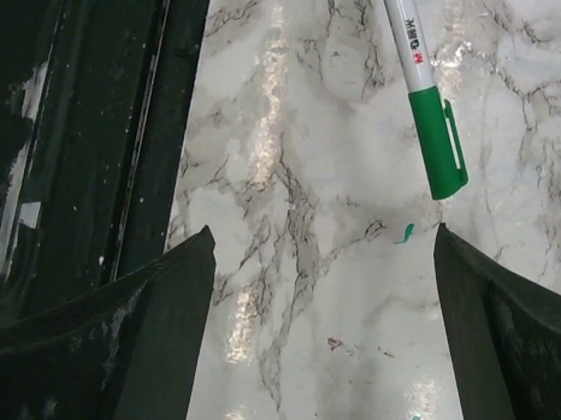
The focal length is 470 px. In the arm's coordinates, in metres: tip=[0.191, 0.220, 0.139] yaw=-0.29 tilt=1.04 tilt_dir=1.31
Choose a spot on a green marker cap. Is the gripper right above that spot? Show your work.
Green marker cap: pixel (448, 175)
Spot straight below the gripper: (341, 253)
Error right in the picture ~ 0.043 m
Error up in the picture ~ 0.026 m
Picture right, in the arm's axes = (cos(yaw), sin(yaw)) = (cos(-0.29), sin(-0.29)) = (0.958, -0.286)
Picture up, in the arm's axes = (-sin(yaw), cos(yaw)) = (0.286, 0.958)
Move = error right * picture right + error up * picture up = 0.043 * (0.958, -0.286) + 0.026 * (0.286, 0.958) = (0.049, 0.013) m
Target = tip + move = (0.191, 0.220) + (0.049, 0.013) = (0.240, 0.233) m
Distance to move = sqrt(0.049**2 + 0.013**2) = 0.051 m
Lined up (within 0.02 m)? 0.051 >= 0.02, so no
